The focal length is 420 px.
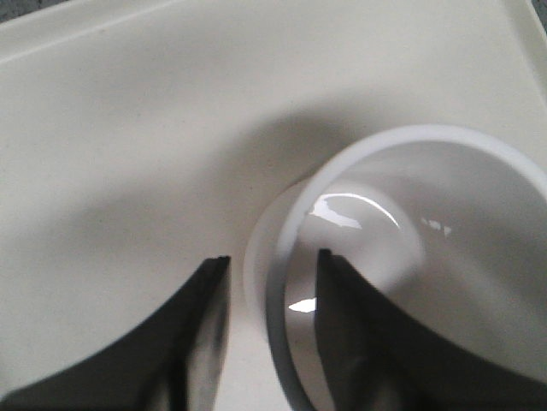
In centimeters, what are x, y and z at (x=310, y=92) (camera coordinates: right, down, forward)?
(1.7, -4.4, 19.8)

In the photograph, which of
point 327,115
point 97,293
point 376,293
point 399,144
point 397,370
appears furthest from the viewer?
point 327,115

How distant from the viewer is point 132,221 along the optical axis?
0.178m

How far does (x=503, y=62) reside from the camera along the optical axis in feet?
0.717

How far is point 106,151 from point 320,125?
0.096 m

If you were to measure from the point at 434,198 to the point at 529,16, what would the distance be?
0.122 metres

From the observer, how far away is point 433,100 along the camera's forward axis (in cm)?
21.0

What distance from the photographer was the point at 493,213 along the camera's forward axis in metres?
0.145

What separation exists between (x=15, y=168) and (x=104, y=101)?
0.145 feet

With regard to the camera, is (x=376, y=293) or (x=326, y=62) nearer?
(x=376, y=293)

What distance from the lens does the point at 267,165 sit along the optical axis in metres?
0.191

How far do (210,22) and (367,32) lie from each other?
0.076 meters

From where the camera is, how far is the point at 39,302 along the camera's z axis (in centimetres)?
16.9

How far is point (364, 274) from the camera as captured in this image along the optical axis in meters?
0.195

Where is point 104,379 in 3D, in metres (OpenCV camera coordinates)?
(-0.025, 0.028, 0.062)

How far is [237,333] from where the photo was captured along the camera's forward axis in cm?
18.2

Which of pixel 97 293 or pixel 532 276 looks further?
pixel 97 293

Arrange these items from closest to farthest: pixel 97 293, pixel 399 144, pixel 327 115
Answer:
pixel 399 144, pixel 97 293, pixel 327 115

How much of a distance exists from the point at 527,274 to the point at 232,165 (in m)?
0.119

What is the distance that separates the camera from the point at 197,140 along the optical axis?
0.186 m

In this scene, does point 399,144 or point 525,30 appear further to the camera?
point 525,30

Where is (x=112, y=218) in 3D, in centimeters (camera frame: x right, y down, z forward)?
(-6.8, 1.3, 17.6)

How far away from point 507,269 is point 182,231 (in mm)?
126
